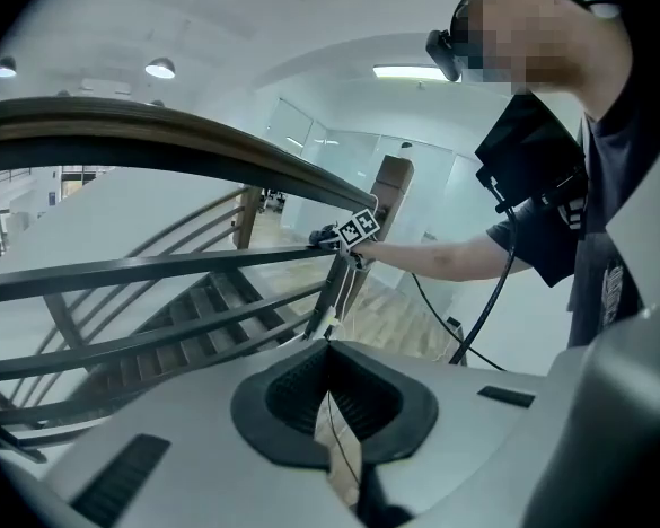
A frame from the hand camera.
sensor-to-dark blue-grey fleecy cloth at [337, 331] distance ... no dark blue-grey fleecy cloth visible
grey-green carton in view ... no
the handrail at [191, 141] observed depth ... 0.15 m
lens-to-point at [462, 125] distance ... 1.63 m
